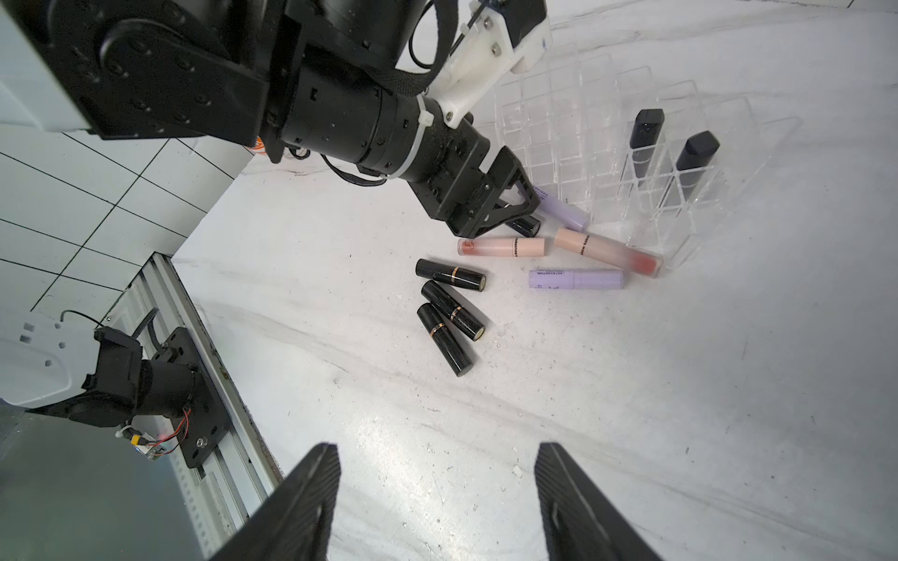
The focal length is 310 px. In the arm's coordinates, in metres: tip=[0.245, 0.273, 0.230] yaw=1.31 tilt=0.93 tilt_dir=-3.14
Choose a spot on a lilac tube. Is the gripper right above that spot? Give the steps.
Lilac tube: at (606, 279)
Spot straight below the gripper: (517, 443)
Error right in the picture ≈ 0.094 m
Error up in the picture ≈ 0.129 m
Picture right, in the arm's axes = (cos(yaw), sin(yaw)) = (cos(1.31), sin(1.31)) = (0.258, 0.966)
Picture up, in the arm's axes = (-sin(yaw), cos(yaw)) = (-0.966, 0.258)
Move = error right · picture right + error up · picture up = 0.094 · (0.258, 0.966) + 0.129 · (-0.966, 0.258) = (-0.100, 0.124) m
New position = tip + move = (0.245, 0.273) + (-0.100, 0.124) = (0.145, 0.397) m
Length of the move = √((-0.100)² + 0.124²) = 0.159 m
Lined up (within 0.02 m)? 0.159 ≥ 0.02, so no
